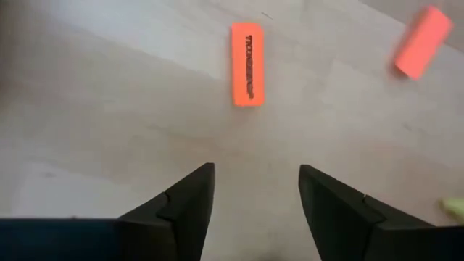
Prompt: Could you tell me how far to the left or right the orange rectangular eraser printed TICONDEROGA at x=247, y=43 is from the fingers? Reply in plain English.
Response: I need to move sideways to line up with the orange rectangular eraser printed TICONDEROGA at x=247, y=43, and the move is 0.1 cm to the left.

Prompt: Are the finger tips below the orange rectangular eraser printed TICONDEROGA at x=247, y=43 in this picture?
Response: Yes.

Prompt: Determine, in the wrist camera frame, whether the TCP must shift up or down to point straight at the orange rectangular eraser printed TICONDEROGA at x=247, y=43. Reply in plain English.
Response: The gripper, to aim squarely at the orange rectangular eraser printed TICONDEROGA at x=247, y=43, must move in the image up.

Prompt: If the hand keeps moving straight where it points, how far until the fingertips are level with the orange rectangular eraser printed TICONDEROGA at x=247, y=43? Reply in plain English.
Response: Projected onto the approach axis, the distance from the fingertips to the orange rectangular eraser printed TICONDEROGA at x=247, y=43 comes to 7.8 cm.

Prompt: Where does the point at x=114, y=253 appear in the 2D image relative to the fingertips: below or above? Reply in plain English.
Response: In the 2D image, the point at x=114, y=253 is below the fingertips.

